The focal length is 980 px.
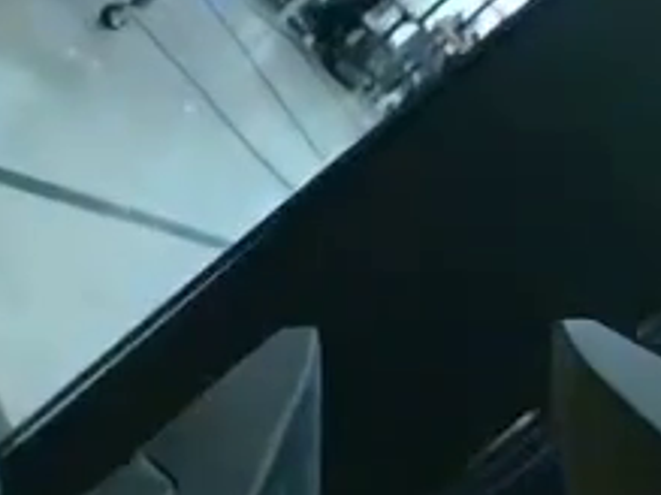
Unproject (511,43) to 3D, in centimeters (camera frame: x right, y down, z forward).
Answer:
(26.2, -29.6, 139.8)

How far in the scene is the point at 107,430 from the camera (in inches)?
61.39

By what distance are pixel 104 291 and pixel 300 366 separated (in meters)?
2.467

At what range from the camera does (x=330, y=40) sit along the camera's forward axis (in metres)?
4.379

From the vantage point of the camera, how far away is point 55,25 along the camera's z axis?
11.643 feet

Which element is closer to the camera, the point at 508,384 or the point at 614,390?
the point at 614,390

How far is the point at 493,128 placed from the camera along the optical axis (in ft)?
4.521

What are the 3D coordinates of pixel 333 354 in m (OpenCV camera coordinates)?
(0.004, 0.152, 1.408)

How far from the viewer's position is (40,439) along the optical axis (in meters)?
1.618

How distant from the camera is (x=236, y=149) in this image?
420.4cm

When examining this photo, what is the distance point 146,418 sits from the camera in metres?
1.529

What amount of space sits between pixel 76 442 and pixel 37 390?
418mm

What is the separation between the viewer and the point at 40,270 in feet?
7.550

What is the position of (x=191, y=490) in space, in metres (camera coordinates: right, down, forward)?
(-0.010, 0.017, 0.068)

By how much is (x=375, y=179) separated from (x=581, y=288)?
0.354 meters

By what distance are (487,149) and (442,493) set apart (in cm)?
47.3

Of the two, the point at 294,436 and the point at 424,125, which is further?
the point at 424,125

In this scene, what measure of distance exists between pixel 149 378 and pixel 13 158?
1.267 meters

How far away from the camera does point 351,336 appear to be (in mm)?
1404

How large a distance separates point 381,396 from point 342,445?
8.7cm

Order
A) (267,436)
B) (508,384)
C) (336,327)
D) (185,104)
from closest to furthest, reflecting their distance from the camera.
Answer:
(267,436) < (508,384) < (336,327) < (185,104)

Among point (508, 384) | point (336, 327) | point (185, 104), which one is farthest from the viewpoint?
point (185, 104)

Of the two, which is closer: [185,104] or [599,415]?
[599,415]
